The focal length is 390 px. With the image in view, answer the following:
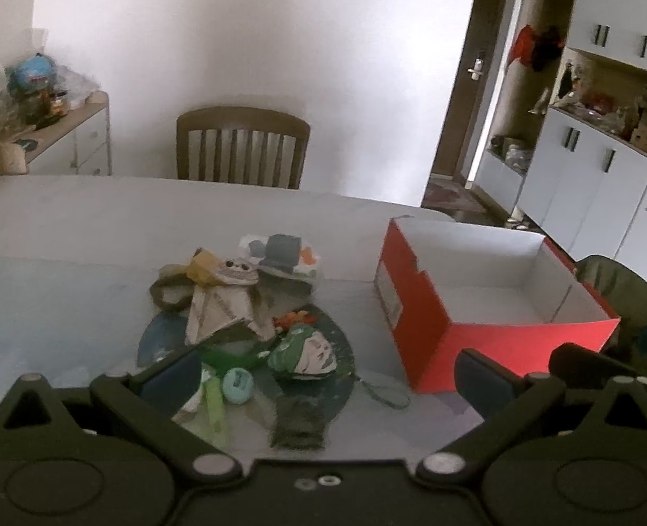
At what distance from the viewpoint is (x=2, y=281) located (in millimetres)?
441

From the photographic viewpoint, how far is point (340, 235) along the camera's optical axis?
65.9 cm

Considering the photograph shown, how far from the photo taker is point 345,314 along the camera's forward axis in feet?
1.610

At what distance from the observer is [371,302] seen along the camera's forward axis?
51.5cm

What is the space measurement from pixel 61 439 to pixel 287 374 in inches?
12.86

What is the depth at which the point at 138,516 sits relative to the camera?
0.045 meters

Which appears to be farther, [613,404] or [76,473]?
[613,404]

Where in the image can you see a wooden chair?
[242, 146]

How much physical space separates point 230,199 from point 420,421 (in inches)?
20.31

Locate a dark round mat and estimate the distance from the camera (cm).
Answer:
(335, 391), 38.6 cm

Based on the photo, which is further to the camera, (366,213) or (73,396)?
(366,213)

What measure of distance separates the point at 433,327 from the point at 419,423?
0.098 m

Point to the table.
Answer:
(76, 228)

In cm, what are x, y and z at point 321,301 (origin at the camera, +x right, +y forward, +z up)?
(-0.3, 50.7, -4.9)

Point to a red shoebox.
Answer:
(497, 349)

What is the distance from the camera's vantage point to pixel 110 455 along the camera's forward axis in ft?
0.191

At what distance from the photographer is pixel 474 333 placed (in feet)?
1.134

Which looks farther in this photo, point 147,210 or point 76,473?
point 147,210

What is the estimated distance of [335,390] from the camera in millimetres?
386

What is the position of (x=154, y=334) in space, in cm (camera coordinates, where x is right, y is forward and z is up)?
(-19.0, 41.7, -8.0)

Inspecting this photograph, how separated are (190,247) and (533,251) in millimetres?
523
